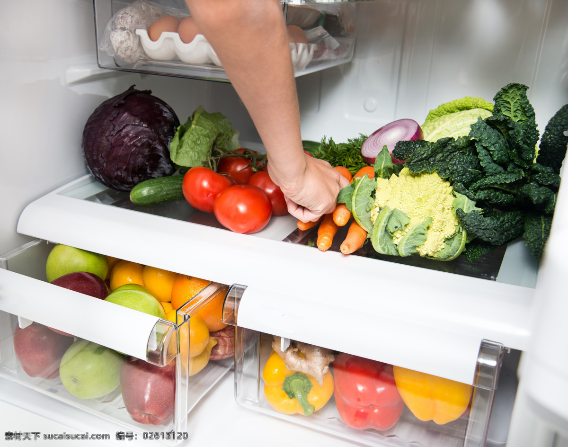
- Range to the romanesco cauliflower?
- Approximately 0.789 m.
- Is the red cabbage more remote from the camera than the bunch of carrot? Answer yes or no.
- Yes.
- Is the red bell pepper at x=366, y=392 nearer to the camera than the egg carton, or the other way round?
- The red bell pepper.
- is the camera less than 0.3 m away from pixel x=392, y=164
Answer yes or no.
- No.
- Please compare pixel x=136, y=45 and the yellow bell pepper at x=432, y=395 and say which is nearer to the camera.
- The yellow bell pepper at x=432, y=395.
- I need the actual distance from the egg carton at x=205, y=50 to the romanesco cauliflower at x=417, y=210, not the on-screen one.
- Approximately 0.390 m.
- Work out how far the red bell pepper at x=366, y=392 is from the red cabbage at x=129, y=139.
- Approximately 0.547 m.
